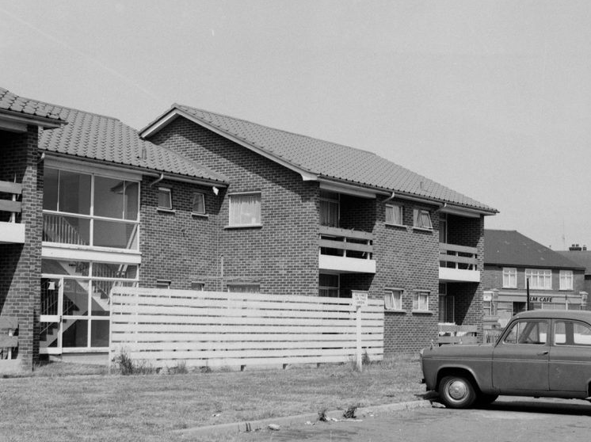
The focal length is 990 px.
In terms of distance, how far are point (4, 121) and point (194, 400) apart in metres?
9.65

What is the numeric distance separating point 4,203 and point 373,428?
12068mm

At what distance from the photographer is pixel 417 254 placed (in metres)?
35.5

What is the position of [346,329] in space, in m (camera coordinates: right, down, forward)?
(1.44, 3.05, 27.82)

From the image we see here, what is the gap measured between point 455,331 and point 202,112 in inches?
498

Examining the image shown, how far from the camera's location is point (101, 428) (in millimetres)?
11194

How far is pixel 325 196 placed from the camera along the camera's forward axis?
33.5 meters

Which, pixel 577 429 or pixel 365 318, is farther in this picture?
pixel 365 318

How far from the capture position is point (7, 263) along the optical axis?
2218 centimetres

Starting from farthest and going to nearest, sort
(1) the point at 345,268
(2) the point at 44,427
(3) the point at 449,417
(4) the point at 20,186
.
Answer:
(1) the point at 345,268, (4) the point at 20,186, (3) the point at 449,417, (2) the point at 44,427

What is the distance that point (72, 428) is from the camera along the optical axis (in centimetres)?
1104

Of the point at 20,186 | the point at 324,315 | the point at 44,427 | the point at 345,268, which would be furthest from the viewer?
the point at 345,268

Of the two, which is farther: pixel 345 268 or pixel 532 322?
pixel 345 268

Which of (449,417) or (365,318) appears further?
(365,318)

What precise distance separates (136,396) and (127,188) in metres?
14.0

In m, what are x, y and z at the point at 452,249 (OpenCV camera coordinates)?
(6.09, 1.09, 38.42)

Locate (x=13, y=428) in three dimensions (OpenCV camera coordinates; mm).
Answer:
(-3124, 2300, 10742)

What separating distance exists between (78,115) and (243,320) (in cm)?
1178

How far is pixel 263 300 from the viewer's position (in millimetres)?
25045

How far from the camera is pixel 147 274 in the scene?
2869 centimetres

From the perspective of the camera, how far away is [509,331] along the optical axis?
14988 mm

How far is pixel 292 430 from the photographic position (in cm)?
1199

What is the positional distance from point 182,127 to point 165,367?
13.4 m
